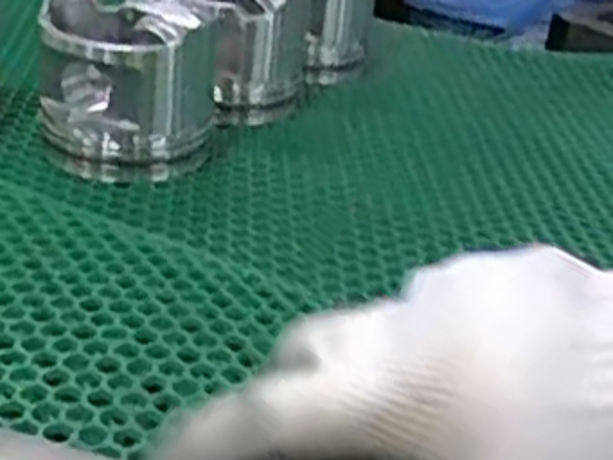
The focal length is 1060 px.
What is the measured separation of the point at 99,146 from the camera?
1.785ft

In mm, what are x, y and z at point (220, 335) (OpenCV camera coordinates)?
(-35, 42, 423)

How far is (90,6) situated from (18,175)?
0.103 meters

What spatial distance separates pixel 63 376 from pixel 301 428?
0.521 feet

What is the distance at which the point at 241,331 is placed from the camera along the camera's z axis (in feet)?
1.398

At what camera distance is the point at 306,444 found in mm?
258

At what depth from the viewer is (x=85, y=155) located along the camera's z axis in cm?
54.7

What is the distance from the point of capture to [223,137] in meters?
0.613

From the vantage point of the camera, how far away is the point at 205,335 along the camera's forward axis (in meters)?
0.422

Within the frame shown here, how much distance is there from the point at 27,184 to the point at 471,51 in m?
0.386

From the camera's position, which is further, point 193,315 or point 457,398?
point 193,315

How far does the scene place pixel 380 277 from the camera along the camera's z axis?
0.483 metres

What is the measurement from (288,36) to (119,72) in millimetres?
136

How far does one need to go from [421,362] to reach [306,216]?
0.274m

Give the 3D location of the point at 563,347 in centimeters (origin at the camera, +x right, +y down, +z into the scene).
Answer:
(6.1, 2.8, 25.5)

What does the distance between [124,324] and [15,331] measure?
4.3 centimetres

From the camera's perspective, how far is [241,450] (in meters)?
0.264

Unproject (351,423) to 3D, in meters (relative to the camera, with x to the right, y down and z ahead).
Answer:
(0.011, 0.046, 0.255)

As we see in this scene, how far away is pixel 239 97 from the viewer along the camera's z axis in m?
0.630
